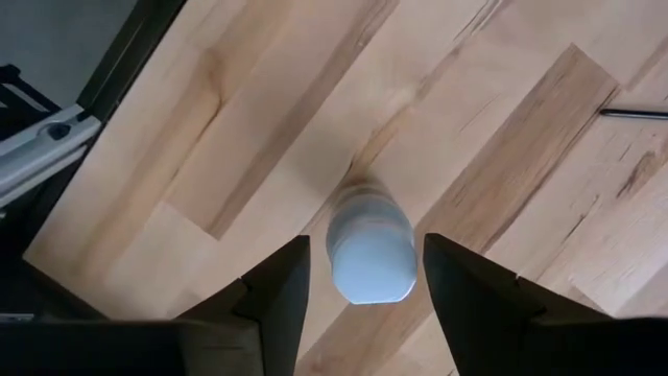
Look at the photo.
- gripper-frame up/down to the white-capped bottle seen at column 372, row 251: 1 cm down
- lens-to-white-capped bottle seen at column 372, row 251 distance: 13 cm
